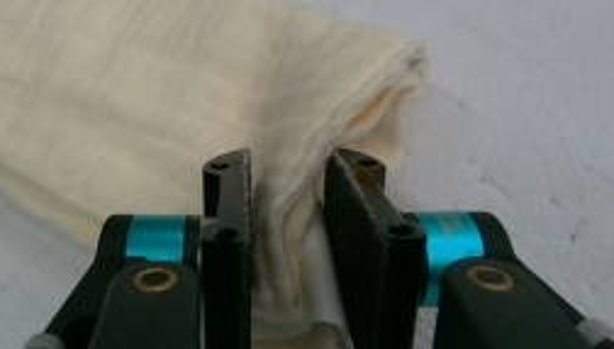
If you measured from the camera, how much farther would the spot at pixel <403, 30> be than the spot at pixel <120, 240>? Round it. Answer in a sentence. -> The depth of the spot at pixel <403, 30> exceeds that of the spot at pixel <120, 240> by 7 cm.
Please report the distance between the lens and the cloth at <20, 40>. Round it. Answer in a sentence. -> From where the picture was taken, the cloth at <20, 40> is about 14 cm away.
Tell me how far into the scene the spot at pixel <386, 147> sits, measured from the camera. Round it. Answer in a sentence. -> From the viewpoint of this photo, the spot at pixel <386, 147> is 11 cm away.
Estimate depth: the spot at pixel <62, 262>. Round it. Answer in a sentence. -> The spot at pixel <62, 262> is at a depth of 12 cm.
For this image, determine the depth of the spot at pixel <408, 64>. Round it. Answer in a sentence. -> Measured from the camera, the spot at pixel <408, 64> is 11 cm away.
how far apart the cloth at <20, 40> and the spot at pixel <386, 147>
Round it. Answer in a sentence. -> distance from the cloth at <20, 40> to the spot at pixel <386, 147> is roughly 10 cm
dist the spot at pixel <505, 196> to the spot at pixel <420, 162>? Round it. Answer in a sentence. -> Measured point to point, the spot at pixel <505, 196> and the spot at pixel <420, 162> are 2 cm apart.
How much is the distance from the spot at pixel <403, 30> to the spot at pixel <62, 262>? Round it. Answer in a sentence. -> A string stretched from the spot at pixel <403, 30> to the spot at pixel <62, 262> would measure 11 cm.
